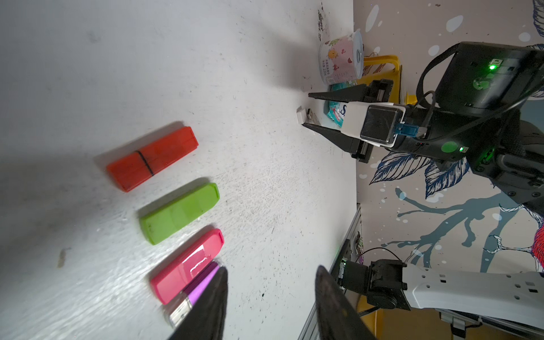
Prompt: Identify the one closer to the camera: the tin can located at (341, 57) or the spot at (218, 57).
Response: spot at (218, 57)

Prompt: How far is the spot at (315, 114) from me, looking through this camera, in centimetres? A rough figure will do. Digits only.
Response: 34

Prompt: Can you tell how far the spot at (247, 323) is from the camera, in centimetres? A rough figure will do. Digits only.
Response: 21

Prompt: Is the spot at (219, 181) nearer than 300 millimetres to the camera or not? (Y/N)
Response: Y

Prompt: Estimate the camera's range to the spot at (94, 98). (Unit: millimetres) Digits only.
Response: 101

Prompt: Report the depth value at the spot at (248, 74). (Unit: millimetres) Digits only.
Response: 199

